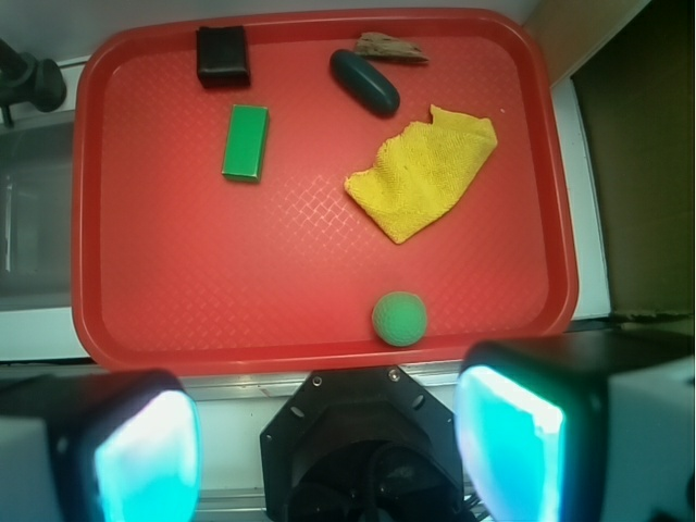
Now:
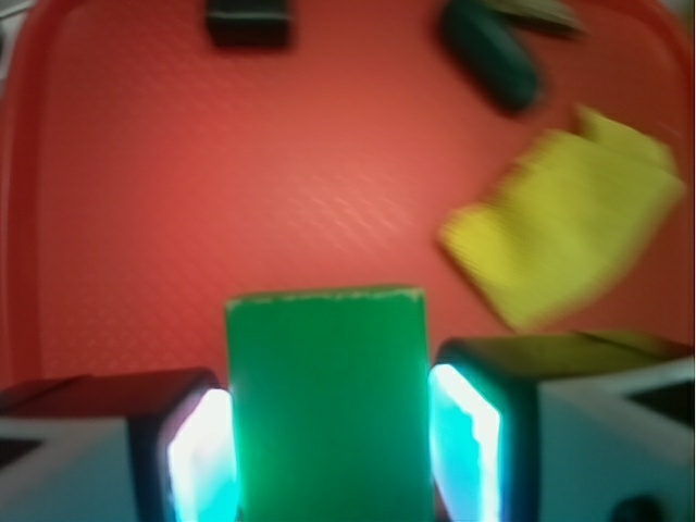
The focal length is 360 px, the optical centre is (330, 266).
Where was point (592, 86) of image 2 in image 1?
[436, 92]
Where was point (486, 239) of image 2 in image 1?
[371, 187]
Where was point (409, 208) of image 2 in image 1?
[325, 173]
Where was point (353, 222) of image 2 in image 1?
[293, 184]
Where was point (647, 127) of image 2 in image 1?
[477, 113]
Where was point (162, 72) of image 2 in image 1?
[174, 105]
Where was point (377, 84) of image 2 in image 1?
[302, 104]
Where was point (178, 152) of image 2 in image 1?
[186, 151]
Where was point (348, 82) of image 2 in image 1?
[285, 104]
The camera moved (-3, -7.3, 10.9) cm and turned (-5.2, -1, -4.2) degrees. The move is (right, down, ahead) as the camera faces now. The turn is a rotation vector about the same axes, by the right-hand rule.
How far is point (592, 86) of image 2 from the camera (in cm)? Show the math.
Same point in image 1: (436, 92)
Lens distortion: too large to triangulate
Depth by eye ≈ 17.6 cm
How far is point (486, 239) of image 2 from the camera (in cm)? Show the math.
Same point in image 1: (371, 187)
Lens distortion: small
Without the rotation = (371, 187) rotated by (5.2, 1, 4.2) degrees = (385, 155)
Shift in x = 385 - 486 = -101 px
Pixels from centre = 385 - 330 = 55 px
Depth = (focal length * move right - pixels from centre * move ahead) / shift = (360 * (-3) - 55 * 10.9) / (-101) = (-1080 - 599.5) / (-101) = -1679.5 / (-101) = 16.6 cm
